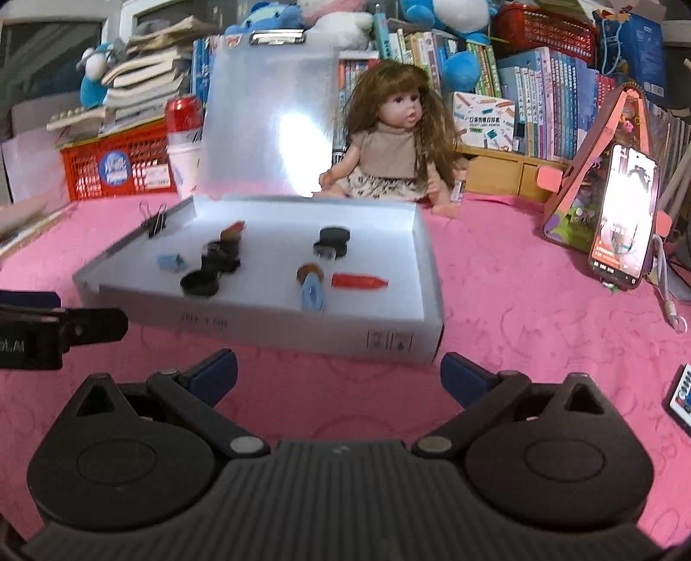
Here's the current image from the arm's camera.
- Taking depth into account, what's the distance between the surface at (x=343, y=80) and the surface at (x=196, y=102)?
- 25.2 cm
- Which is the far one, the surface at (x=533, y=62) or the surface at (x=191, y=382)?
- the surface at (x=533, y=62)
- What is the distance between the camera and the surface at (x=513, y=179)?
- 51.2 cm
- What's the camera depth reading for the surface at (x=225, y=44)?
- 44.3 cm
